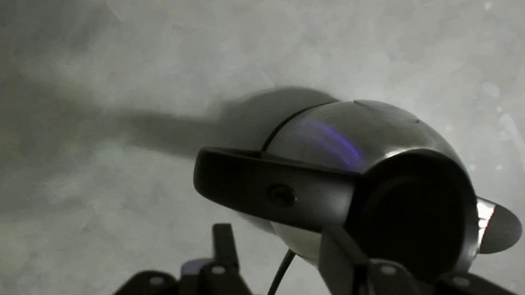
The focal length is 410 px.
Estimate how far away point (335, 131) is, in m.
0.310
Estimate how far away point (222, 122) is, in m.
0.478
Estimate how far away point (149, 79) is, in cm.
47.3
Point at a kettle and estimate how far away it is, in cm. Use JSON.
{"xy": [354, 168], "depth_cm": 27.0}
